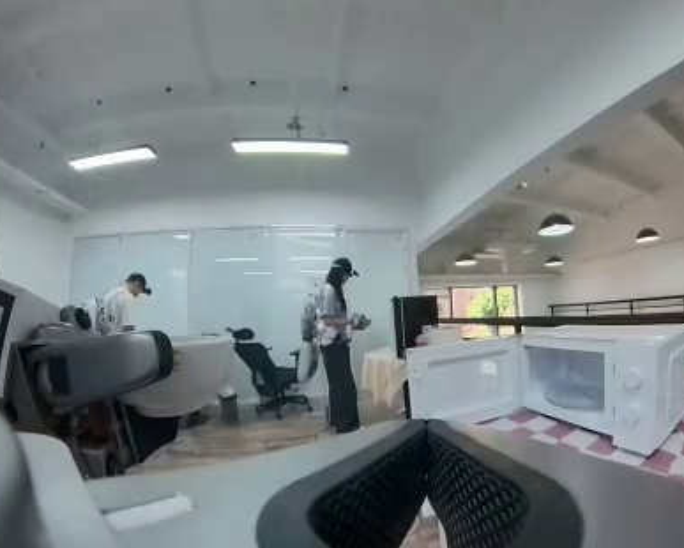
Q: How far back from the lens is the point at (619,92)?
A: approx. 0.75 m
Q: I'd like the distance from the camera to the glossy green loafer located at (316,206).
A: can't see any glossy green loafer
